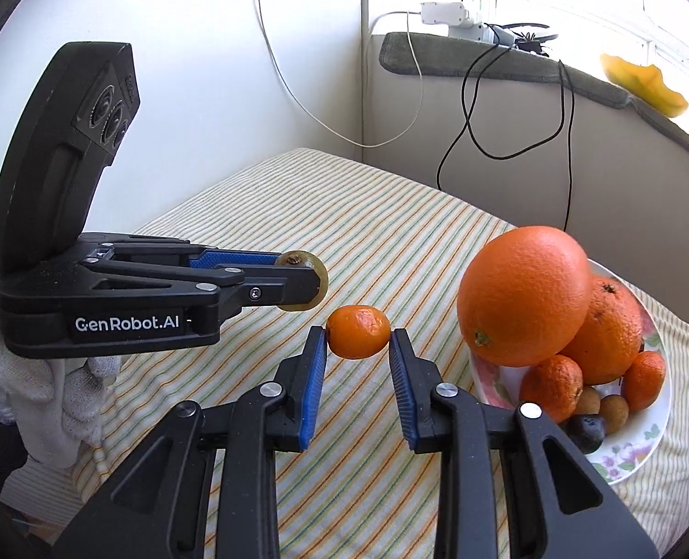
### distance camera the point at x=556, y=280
8.9 cm

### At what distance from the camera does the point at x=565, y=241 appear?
9.8 cm

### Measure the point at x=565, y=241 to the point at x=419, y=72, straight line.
41.9 cm

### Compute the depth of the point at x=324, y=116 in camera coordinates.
43.7 cm

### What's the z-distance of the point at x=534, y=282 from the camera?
9.2 cm

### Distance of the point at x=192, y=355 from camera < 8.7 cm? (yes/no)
no

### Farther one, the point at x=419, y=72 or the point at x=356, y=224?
the point at x=419, y=72

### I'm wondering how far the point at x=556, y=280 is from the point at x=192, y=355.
20.9 cm

